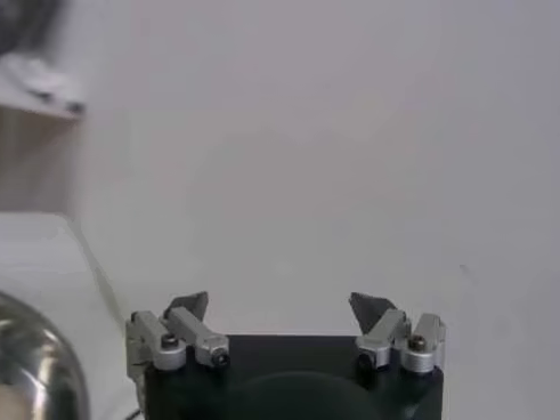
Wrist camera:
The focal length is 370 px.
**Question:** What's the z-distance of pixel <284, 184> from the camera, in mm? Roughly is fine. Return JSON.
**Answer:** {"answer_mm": 420}

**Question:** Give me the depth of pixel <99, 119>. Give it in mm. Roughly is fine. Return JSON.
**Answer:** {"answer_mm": 746}

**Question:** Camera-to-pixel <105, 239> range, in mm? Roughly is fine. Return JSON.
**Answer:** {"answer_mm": 713}

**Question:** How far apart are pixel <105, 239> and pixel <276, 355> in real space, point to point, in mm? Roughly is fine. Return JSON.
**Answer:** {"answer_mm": 658}

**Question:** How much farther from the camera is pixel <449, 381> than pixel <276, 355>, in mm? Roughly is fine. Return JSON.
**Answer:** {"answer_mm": 150}

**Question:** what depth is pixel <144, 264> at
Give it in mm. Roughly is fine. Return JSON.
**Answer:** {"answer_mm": 619}

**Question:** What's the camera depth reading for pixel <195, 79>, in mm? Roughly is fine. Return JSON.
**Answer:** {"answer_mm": 544}

